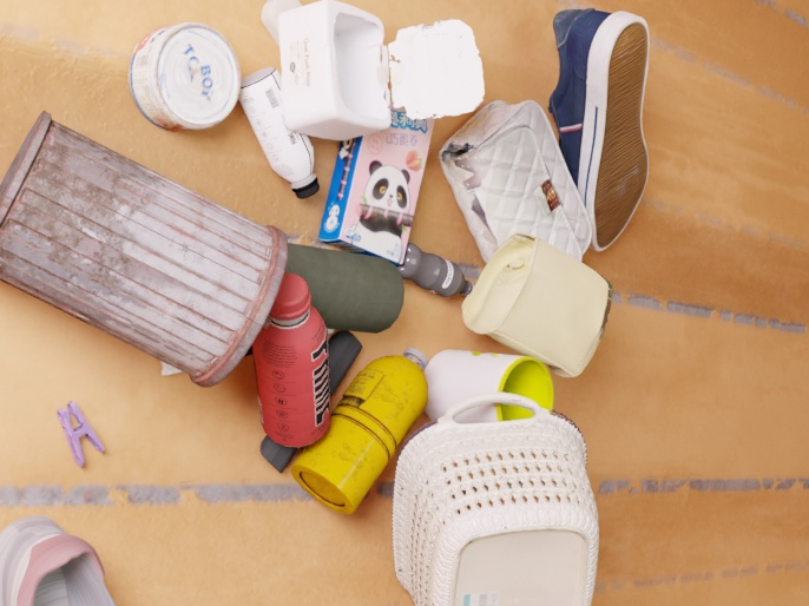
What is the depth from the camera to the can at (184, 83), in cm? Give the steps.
Opposite edges: (128, 76), (241, 76)
Actual span parallel to the image plane ≈ 9.1 cm
Span in pixels = 241 − 128 = 113 px
Focal length ≈ 1080 px
Depth = focal length × actual span ÷ span in pixels = 1080 × 9.1 ÷ 113 = 87.0 cm
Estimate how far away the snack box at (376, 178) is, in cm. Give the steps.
Opposite edges: (396, 111), (361, 251)
Actual span parallel to the image plane ≈ 13.7 cm
Span in pixels = √((396 − 361)² + (251 − 111)²) = 144 px
Depth = focal length × actual span ÷ span in pixels = 1080 × 13.7 ÷ 144 = 102.8 cm
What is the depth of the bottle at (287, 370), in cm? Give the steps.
Opposite edges: (287, 273), (299, 447)
Actual span parallel to the image plane ≈ 14.5 cm
Span in pixels = √((299 − 287)² + (447 − 273)²) = 174 px
Depth = focal length × actual span ÷ span in pixels = 1080 × 14.5 ÷ 174 = 90.0 cm
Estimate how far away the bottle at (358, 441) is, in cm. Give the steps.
Opposite edges: (420, 352), (315, 500)
Actual span parallel to the image plane ≈ 16.8 cm
Span in pixels = √((420 − 315)² + (500 − 352)²) = 181 px
Depth = focal length × actual span ÷ span in pixels = 1080 × 16.8 ÷ 181 = 100.2 cm
